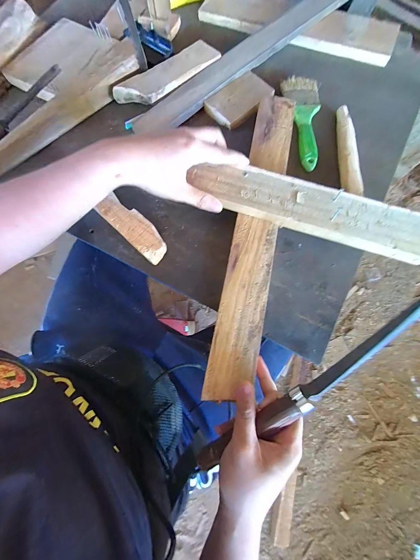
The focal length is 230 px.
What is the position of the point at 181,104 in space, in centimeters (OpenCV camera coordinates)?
(-5.0, -30.9, 41.1)

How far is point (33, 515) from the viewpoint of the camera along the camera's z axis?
157 millimetres

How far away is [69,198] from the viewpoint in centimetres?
28.4

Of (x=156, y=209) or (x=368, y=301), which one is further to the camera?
(x=368, y=301)

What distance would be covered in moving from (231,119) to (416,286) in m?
1.156

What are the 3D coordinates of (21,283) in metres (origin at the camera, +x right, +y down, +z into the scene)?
(-0.867, 0.016, 1.070)

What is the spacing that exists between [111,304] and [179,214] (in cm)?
26.1

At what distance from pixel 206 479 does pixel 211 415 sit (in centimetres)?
12.8

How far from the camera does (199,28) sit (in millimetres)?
485

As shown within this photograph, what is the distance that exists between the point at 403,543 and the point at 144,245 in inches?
52.23

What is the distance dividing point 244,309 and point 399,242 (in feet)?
0.714

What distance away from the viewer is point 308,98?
1.356 feet

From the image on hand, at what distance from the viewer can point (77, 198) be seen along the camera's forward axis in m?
0.286

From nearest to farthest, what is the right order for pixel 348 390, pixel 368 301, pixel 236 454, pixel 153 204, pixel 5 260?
pixel 236 454 < pixel 5 260 < pixel 153 204 < pixel 348 390 < pixel 368 301

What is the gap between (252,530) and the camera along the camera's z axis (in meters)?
0.227

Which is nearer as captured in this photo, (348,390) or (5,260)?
(5,260)

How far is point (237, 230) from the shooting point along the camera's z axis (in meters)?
0.328

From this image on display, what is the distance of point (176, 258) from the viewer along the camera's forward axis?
0.349m

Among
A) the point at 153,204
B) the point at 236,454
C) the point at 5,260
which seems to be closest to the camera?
the point at 236,454

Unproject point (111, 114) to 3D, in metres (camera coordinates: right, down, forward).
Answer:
(-0.181, -0.306, 0.429)

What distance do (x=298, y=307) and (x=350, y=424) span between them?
89.7 cm

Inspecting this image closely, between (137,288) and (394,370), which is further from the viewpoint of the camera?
(394,370)

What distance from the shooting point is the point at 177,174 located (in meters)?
0.289
